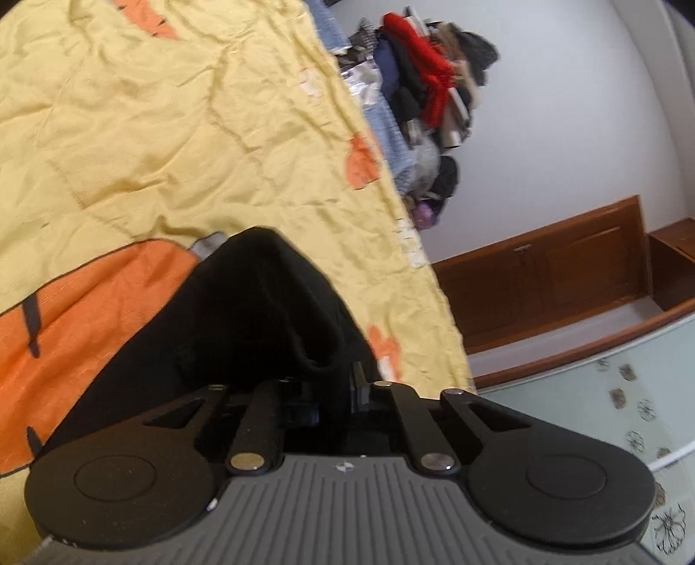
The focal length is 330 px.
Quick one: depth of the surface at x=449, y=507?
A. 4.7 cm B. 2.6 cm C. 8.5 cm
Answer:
A.
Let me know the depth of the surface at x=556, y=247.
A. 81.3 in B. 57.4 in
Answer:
A.
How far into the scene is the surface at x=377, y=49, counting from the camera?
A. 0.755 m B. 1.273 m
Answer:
B.
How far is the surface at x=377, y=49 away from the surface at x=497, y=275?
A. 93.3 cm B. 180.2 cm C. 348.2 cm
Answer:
B.
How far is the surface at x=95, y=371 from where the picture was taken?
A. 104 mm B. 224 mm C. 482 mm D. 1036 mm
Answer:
A.
